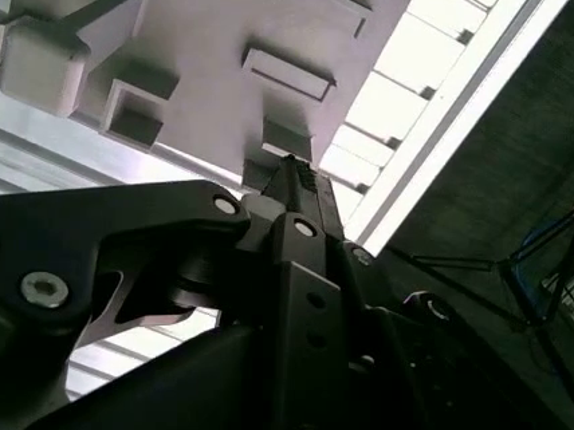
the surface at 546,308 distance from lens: 112 centimeters
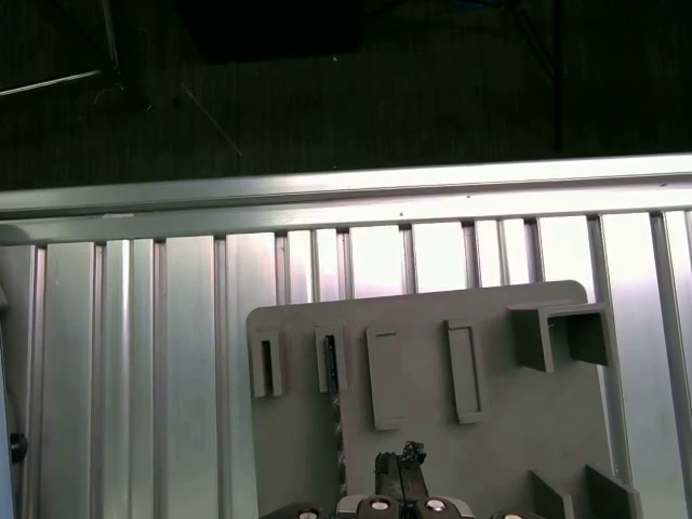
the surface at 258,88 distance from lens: 115 centimeters
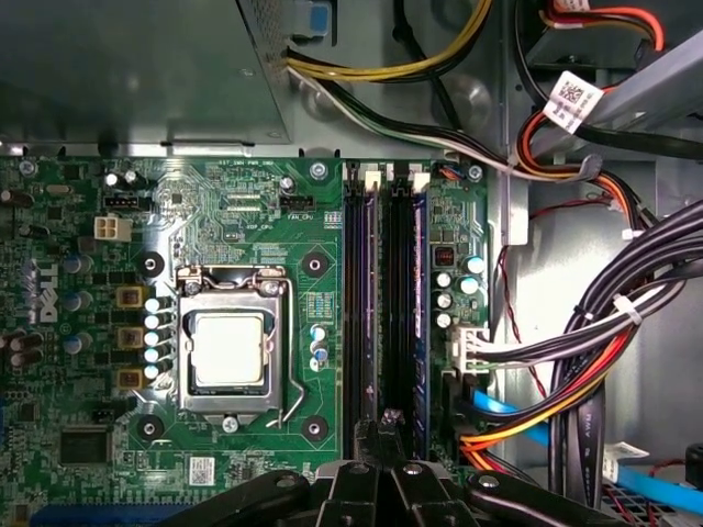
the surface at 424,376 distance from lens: 18 centimeters
